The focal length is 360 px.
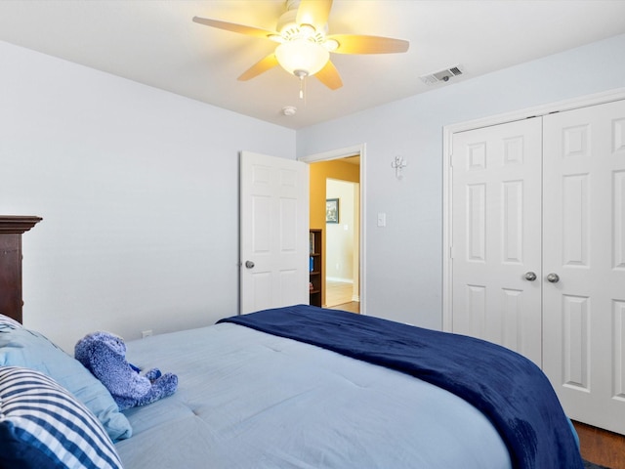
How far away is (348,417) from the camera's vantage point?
1.00 meters

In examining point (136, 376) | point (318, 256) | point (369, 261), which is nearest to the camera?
point (136, 376)

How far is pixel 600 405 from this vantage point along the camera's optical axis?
7.29 feet

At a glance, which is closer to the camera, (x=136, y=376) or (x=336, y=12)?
(x=136, y=376)

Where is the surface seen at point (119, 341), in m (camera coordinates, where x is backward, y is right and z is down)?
(-1.17, -0.63, 0.35)

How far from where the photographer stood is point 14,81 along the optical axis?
7.55ft

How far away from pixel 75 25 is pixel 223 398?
7.36 feet

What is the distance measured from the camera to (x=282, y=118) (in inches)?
146

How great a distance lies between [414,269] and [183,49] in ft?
7.84

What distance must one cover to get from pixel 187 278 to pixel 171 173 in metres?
0.92

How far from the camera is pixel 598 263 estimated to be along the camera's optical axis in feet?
7.29

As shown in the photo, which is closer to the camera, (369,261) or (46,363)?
(46,363)

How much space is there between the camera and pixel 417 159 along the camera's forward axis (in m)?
3.07

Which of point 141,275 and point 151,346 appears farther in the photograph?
point 141,275

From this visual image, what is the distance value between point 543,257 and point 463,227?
1.89ft

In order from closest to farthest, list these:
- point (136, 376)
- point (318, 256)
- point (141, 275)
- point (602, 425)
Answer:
point (136, 376)
point (602, 425)
point (141, 275)
point (318, 256)

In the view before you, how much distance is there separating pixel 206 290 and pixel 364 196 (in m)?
1.70

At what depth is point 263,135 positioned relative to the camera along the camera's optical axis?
3.78 metres

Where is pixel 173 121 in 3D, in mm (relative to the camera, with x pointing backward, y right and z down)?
(-3062, -1189, -964)

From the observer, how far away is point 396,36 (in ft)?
7.01

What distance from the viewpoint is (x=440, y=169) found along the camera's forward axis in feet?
9.57

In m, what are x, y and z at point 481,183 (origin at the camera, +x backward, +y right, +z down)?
(-2.70, 1.27, -0.39)

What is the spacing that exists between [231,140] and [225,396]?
2801 mm
